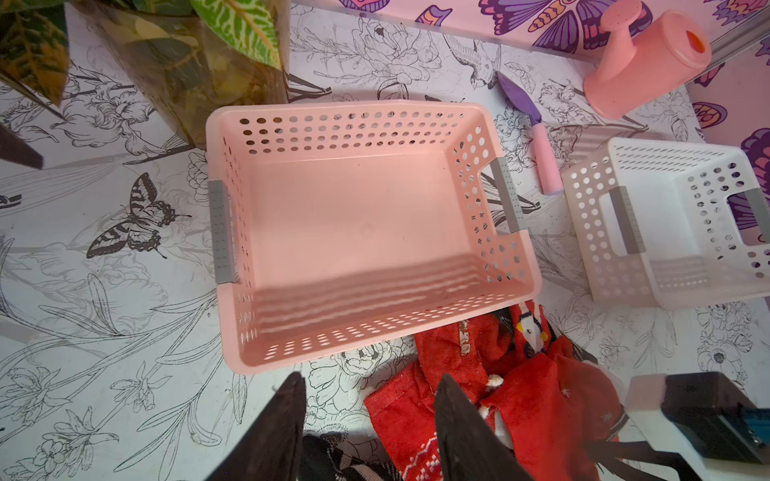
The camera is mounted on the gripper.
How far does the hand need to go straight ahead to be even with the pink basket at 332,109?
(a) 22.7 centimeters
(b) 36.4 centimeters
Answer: (a)
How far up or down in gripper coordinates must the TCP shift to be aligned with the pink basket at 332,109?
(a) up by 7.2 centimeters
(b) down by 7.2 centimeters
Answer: (a)
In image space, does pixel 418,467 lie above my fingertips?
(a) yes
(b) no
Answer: (b)
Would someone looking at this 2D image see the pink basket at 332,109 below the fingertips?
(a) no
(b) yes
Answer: (a)
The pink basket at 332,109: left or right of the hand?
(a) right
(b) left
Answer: (b)
